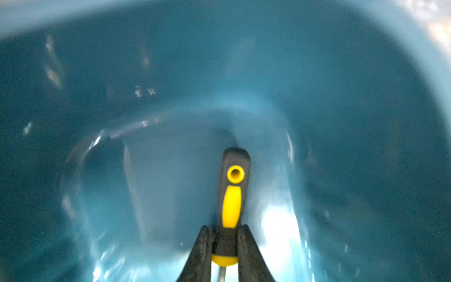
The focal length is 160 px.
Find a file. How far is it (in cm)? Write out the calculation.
Location: (232, 203)
Edge pixels: (217, 205), (244, 209)
Span in the image = √((244 − 217)² + (209 − 205)²) = 27 px
Actual span ≈ 1.3 cm
Depth = focal length × actual span / span in the image = 160 × 1.3 / 27 = 7.7 cm
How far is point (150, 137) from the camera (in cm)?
9.2
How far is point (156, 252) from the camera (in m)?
0.098
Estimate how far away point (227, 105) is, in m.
0.090
